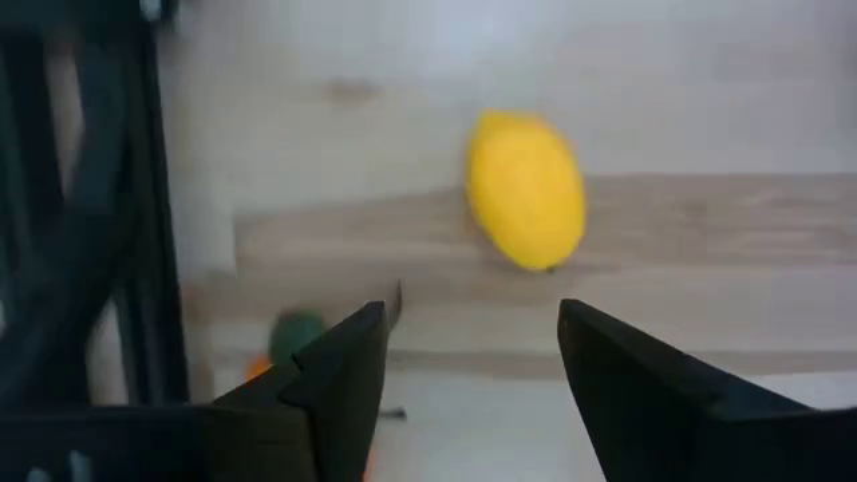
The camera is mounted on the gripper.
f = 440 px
**What's the grasp width for the lemon at (x=525, y=188)?**
Around 4.9 cm

